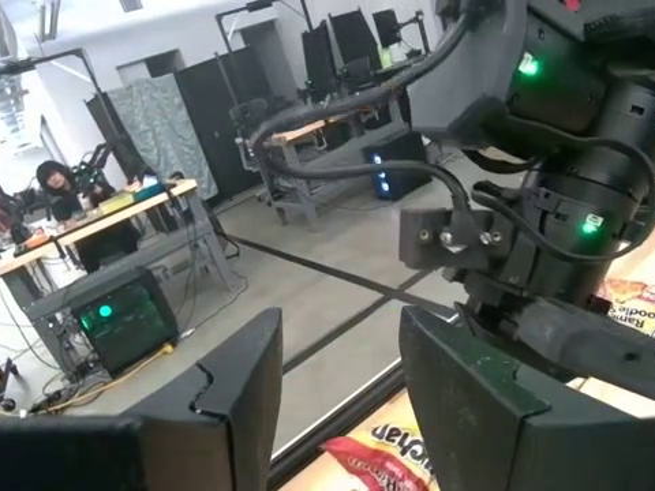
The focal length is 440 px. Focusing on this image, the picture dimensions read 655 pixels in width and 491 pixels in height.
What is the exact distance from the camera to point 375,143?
3969mm

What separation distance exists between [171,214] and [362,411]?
2850mm

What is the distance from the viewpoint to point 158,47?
4373 mm

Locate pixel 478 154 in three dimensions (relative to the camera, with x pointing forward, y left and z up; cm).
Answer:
(23.7, -7.9, 4.8)

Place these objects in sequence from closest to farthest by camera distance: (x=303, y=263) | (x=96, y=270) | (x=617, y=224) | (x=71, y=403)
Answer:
(x=617, y=224) → (x=71, y=403) → (x=96, y=270) → (x=303, y=263)

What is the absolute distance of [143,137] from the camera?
169.51 inches

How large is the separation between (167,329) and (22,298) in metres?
0.867

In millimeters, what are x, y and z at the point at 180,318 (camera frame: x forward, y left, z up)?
(3110, 1051, -523)

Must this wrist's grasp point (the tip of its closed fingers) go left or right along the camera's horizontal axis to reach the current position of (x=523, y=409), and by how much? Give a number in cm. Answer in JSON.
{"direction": "right", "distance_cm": 2.2}

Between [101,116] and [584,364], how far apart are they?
3.949 meters

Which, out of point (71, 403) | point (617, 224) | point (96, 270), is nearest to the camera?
point (617, 224)

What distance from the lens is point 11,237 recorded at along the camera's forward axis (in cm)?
272.3

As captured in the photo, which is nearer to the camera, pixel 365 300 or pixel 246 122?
pixel 365 300

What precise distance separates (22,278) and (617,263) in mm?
2972

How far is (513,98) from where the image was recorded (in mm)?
201

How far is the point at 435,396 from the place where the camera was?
0.085m

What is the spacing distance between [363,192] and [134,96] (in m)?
2.456

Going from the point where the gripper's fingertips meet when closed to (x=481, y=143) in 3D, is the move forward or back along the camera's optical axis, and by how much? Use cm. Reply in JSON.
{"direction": "forward", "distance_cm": 11.2}

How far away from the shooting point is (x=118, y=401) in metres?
2.366

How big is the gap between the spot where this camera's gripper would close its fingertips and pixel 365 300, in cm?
249.4

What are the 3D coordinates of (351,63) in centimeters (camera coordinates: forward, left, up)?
(422.8, -22.3, 173.3)

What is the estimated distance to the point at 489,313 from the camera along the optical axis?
0.256m

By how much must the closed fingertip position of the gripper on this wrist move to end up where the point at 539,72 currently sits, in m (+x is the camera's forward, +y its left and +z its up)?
(0.090, -0.089, 0.097)

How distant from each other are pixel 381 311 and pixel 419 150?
2.251 m

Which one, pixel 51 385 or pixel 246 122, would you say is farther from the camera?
pixel 246 122

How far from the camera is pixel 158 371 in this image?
2543 mm
